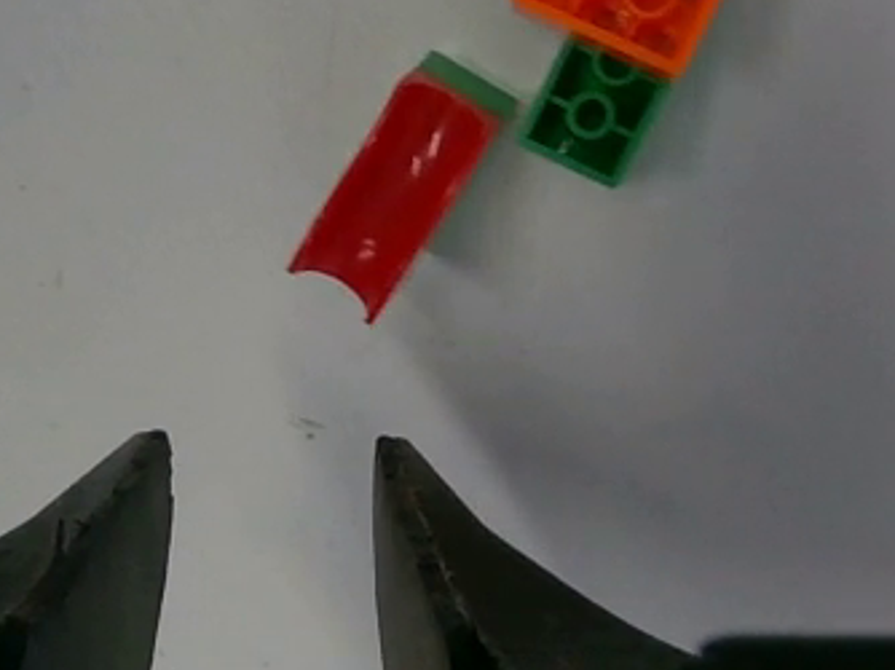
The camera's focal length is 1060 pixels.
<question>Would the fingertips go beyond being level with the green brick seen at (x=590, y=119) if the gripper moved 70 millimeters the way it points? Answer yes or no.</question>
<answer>Yes</answer>
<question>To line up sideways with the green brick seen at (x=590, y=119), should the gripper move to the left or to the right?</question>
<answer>Right</answer>
